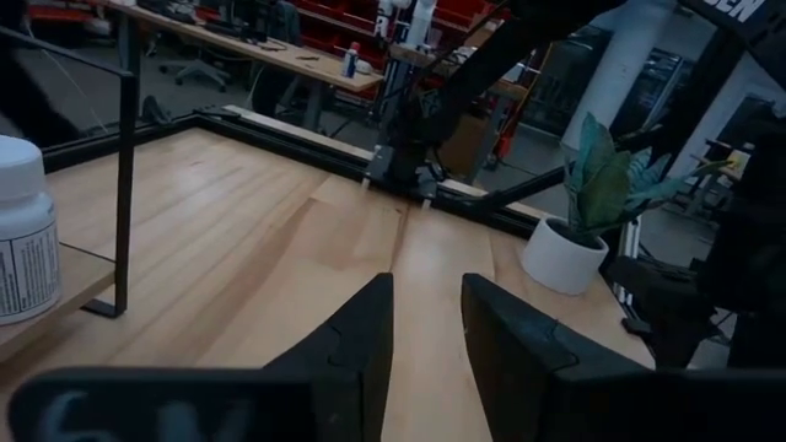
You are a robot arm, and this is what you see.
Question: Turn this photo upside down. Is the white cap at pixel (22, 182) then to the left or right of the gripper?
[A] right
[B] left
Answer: [A] right

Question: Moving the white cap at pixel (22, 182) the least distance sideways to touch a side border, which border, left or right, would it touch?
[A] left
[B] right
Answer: [A] left

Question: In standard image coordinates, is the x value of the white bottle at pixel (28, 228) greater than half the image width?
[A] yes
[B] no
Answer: [B] no

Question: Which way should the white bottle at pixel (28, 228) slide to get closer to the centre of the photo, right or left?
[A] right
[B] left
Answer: [A] right

